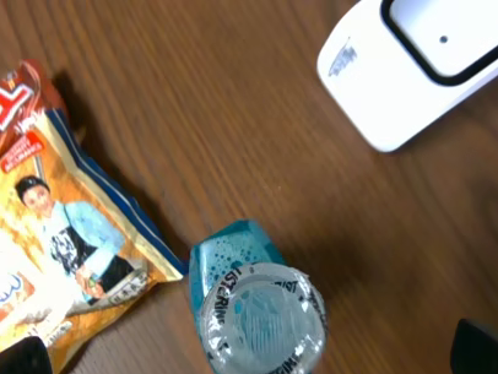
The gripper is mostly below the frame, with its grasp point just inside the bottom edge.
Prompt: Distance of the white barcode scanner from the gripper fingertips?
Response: 21.6 cm

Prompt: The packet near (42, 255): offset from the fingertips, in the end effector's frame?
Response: 11.2 cm left, 4.1 cm down, 12.3 cm forward

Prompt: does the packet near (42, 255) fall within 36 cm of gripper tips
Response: Yes

